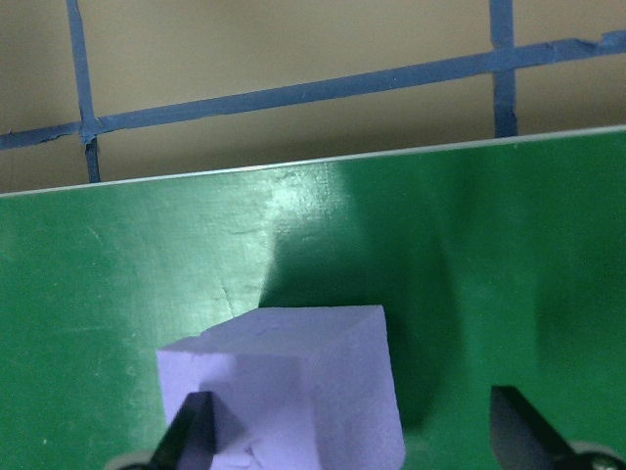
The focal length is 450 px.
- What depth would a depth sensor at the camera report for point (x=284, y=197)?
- 18.2 centimetres
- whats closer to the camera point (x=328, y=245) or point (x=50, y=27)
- point (x=328, y=245)
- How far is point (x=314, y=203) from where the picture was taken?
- 17.8 centimetres
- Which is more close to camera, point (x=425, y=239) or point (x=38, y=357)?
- point (x=425, y=239)
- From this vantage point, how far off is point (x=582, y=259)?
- 15.6 centimetres
